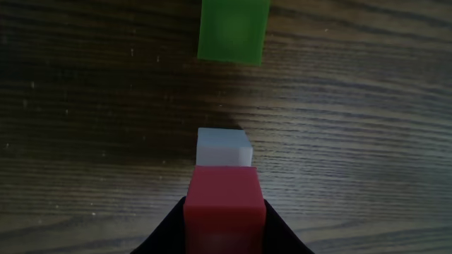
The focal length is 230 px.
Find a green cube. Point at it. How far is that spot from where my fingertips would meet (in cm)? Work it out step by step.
Where the fingertips would meet: pixel (221, 212), depth ~ 9.6 cm
Green cube: pixel (233, 17), depth ~ 8.8 cm
Ahead = object depth - fingertip depth = 8.8 - 9.6 = -0.8 cm
Right of the fingertips ~ 0.5 cm
Down from the fingertips ~ -7.8 cm
Distance = sqrt(ahead**2 + right**2 + down**2) = sqrt((-0.8)**2 + 0.5**2 + (-7.8)**2) = 7.9 cm
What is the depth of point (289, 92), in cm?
12.7
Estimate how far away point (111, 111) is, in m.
0.123
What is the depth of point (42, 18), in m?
0.108
